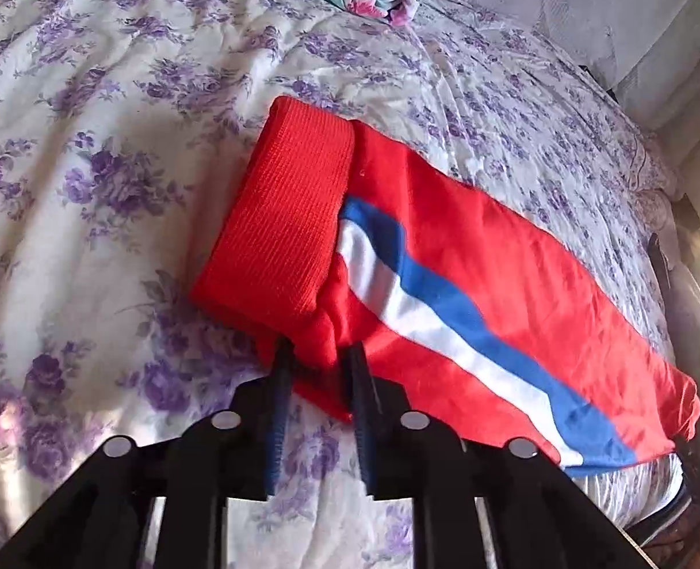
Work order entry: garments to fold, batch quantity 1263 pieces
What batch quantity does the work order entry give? The work order gives a batch quantity of 1263 pieces.
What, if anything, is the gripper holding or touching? The gripper's jaws are at the edge of a red piece of clothing and seem to be touching or pinching it.
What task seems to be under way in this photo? The gripper seems to be handling or folding a piece of clothing on a bed.
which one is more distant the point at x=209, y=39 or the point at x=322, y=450 the point at x=209, y=39
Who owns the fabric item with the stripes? Can't tell from the photo.
